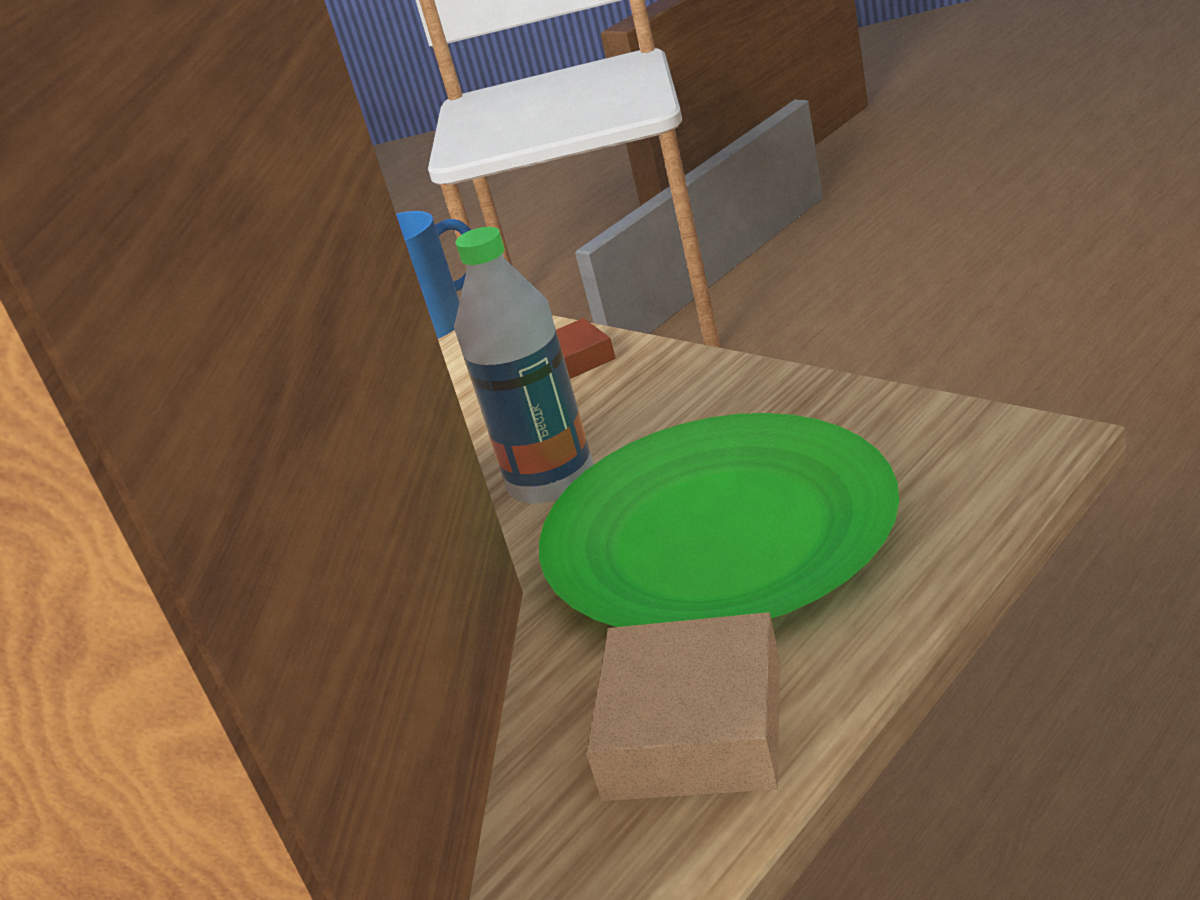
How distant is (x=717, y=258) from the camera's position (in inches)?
106.58

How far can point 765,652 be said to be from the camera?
725mm

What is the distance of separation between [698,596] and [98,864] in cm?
41.4

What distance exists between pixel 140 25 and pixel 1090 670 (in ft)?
4.670

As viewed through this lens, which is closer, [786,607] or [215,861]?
[215,861]

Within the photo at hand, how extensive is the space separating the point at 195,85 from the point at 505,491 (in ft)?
1.680

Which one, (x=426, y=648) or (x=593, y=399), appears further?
(x=593, y=399)

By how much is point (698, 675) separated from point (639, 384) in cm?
39.7

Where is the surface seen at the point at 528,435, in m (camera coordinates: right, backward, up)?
(-0.050, -0.937, 0.010)

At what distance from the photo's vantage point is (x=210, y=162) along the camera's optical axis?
519 millimetres

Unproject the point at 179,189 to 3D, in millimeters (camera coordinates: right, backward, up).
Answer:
(-152, -489, 94)

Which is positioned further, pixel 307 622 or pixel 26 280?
pixel 307 622

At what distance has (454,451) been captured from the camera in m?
0.781

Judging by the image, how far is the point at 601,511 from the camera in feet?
3.027

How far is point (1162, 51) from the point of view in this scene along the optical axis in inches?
126.17

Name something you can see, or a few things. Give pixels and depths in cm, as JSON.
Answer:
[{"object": "box", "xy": [687, 709], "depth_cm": 70.3}, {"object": "plate", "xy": [719, 520], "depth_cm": 89.3}]

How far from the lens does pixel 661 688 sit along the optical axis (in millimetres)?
721

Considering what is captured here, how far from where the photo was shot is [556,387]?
931mm
